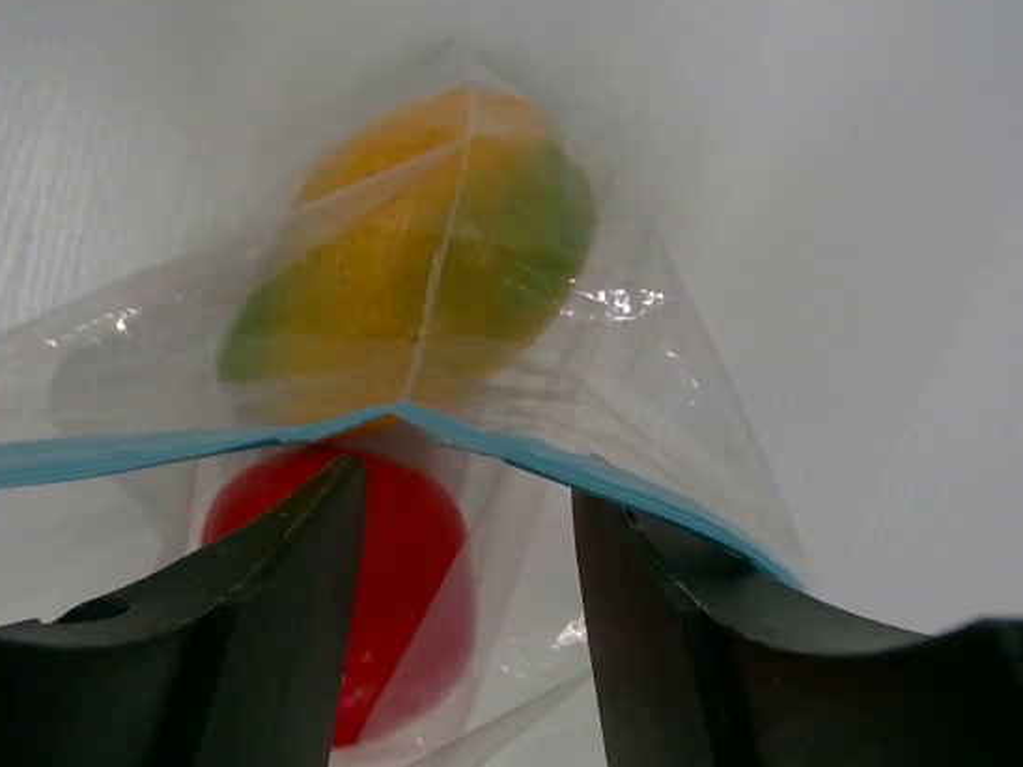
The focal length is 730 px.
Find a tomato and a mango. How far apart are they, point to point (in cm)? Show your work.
Tomato: at (413, 560), depth: about 17.9 cm
Mango: at (407, 306), depth: about 18.9 cm
Difference in the image plane: about 6.3 cm
Depth difference = 18.9 - 17.9 = 1.0 cm
Distance = sqrt(difference in the image plane^2 + depth difference^2) = sqrt(6.3^2 + 1.0^2) = 6.4 cm
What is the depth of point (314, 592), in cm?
10.2
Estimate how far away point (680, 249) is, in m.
0.23
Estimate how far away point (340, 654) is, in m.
0.12
